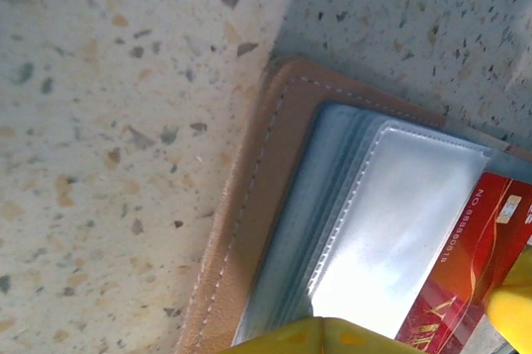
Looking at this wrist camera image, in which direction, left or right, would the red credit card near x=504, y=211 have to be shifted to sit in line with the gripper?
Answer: left
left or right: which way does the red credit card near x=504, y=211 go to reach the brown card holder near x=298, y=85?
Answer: left
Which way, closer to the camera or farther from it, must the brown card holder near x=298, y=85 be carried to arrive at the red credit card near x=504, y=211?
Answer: farther
